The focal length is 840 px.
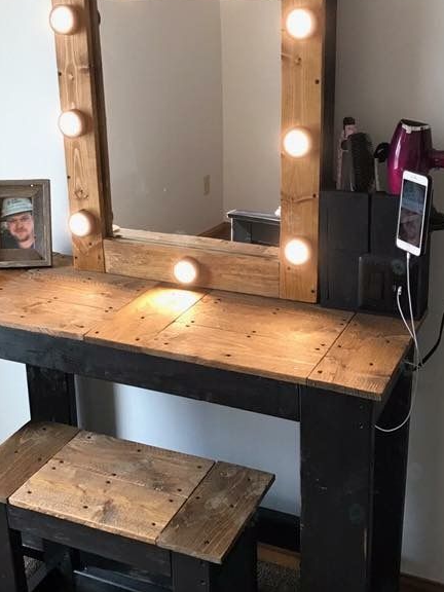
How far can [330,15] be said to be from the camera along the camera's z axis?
154 cm

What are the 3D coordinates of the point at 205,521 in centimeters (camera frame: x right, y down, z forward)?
(-3, 40, 151)

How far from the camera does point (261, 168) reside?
5.46 ft

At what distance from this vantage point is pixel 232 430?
205 cm

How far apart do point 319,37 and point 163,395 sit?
988 millimetres

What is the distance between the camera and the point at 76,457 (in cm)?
172

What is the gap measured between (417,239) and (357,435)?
35 centimetres

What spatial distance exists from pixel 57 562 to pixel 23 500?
40 cm

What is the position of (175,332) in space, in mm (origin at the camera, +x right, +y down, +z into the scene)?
(-87, 68, 1575)

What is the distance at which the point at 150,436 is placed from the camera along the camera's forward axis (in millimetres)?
2159

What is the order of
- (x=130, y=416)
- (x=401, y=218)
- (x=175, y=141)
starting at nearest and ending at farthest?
1. (x=401, y=218)
2. (x=175, y=141)
3. (x=130, y=416)

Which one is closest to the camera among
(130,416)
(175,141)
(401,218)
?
(401,218)

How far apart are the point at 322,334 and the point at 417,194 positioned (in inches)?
12.3

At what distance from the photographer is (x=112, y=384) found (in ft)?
7.07

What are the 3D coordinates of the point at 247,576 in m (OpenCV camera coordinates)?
(0.05, 0.56, 1.69)

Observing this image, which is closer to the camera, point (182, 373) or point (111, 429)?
point (182, 373)

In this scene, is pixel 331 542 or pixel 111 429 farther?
pixel 111 429

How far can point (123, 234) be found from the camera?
1855 millimetres

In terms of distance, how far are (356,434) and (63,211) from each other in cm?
98

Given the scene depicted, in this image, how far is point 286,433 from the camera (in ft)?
6.51

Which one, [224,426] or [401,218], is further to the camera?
[224,426]

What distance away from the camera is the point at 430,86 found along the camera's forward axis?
1.58 metres

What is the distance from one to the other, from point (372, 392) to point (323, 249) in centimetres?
38
